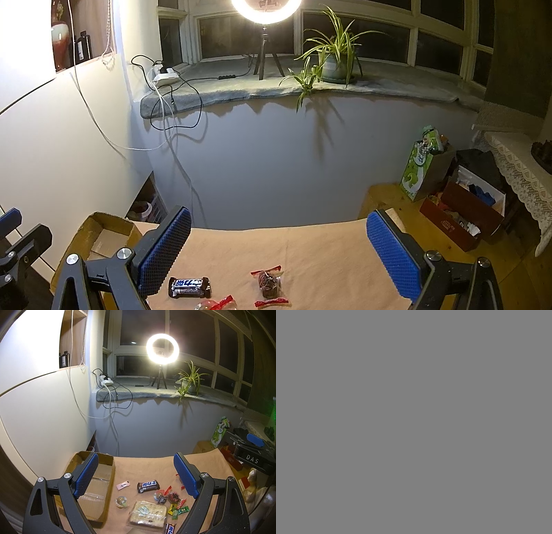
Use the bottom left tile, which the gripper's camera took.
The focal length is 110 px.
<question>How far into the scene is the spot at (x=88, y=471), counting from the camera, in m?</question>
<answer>approximately 0.087 meters</answer>
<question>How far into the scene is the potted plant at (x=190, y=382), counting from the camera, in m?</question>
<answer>approximately 0.650 meters</answer>
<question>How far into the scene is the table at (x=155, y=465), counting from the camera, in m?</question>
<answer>approximately 0.429 meters</answer>
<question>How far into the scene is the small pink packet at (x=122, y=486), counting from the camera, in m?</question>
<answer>approximately 0.340 meters</answer>
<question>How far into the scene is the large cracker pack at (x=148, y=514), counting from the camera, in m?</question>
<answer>approximately 0.229 meters</answer>
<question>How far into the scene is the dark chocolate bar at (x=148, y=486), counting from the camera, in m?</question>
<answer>approximately 0.328 meters</answer>
